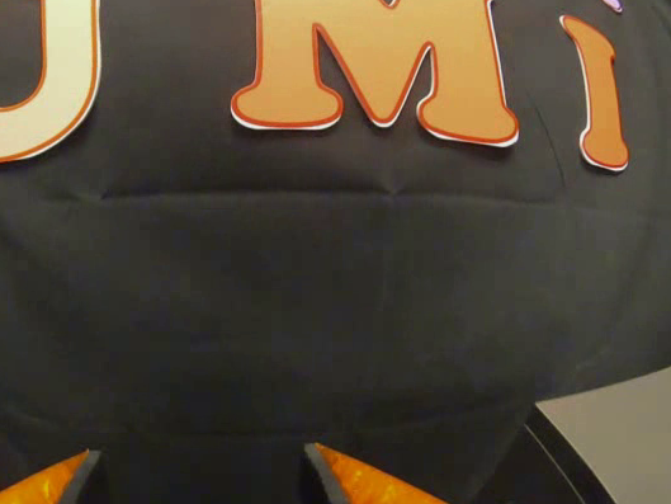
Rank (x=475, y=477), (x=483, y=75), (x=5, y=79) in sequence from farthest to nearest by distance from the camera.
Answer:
(x=475, y=477) → (x=483, y=75) → (x=5, y=79)

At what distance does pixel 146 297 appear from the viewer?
414 mm

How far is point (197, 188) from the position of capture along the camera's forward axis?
0.41 meters

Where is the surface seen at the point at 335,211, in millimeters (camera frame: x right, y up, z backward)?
(1, 50, -447)

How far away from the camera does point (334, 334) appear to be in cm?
47.2

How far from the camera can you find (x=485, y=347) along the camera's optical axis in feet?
1.75

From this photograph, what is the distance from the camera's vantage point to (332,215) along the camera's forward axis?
44.7 centimetres

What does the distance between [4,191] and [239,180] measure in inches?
11.02

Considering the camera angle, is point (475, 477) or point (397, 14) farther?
point (475, 477)

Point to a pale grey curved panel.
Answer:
(660, 432)

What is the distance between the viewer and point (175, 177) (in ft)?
1.31

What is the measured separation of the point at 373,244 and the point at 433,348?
0.586 ft

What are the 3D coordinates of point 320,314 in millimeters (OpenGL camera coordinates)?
(-16, -80, -463)

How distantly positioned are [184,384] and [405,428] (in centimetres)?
32.0

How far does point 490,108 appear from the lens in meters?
0.47

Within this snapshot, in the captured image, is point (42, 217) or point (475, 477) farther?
point (475, 477)

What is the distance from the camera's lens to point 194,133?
15.68 inches

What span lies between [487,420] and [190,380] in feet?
1.53
